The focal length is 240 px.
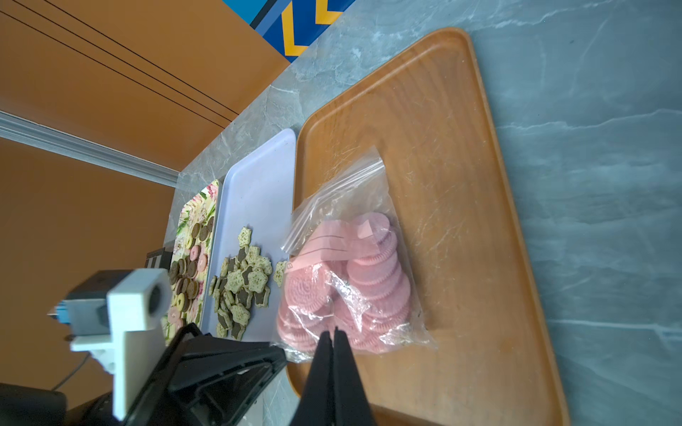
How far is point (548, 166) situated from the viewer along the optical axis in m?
0.155

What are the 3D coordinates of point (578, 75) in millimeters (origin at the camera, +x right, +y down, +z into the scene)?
(161, -81, 156)

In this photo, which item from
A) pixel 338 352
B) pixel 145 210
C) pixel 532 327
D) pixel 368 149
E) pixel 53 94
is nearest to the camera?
pixel 338 352

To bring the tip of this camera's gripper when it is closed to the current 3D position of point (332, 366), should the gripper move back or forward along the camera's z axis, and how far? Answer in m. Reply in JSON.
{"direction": "back", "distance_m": 0.021}

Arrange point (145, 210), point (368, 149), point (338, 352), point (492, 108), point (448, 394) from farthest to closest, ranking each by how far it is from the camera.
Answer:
point (145, 210)
point (368, 149)
point (492, 108)
point (448, 394)
point (338, 352)

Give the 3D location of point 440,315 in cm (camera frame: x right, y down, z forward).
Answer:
(7.7, 7.2, 17.3)

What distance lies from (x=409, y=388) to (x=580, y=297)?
0.119m

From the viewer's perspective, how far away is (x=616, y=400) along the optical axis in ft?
0.379

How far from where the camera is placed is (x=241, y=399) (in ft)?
0.625

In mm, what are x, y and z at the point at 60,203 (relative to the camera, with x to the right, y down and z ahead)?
(-715, -10, 623)

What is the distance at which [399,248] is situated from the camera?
204 millimetres

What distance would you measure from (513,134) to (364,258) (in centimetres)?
13.8

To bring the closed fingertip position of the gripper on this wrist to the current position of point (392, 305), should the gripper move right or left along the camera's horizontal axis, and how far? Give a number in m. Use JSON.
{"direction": "right", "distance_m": 0.041}

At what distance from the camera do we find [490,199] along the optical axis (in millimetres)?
169

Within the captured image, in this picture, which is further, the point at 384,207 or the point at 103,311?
the point at 384,207

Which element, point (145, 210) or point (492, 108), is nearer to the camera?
point (492, 108)

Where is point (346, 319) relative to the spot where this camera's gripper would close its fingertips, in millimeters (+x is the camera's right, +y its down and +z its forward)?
(9, 26, 80)

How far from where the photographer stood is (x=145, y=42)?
1.430ft

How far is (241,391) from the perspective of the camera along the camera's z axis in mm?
195

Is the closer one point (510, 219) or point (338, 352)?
point (338, 352)

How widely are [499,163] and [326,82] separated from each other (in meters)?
0.269

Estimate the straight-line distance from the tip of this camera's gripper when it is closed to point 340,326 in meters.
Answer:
0.087

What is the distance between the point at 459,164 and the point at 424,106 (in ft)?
0.222

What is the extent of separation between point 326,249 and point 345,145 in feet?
0.453

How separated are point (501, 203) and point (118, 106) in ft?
2.536

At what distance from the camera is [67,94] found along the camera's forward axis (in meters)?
0.529

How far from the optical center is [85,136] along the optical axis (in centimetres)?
65.4
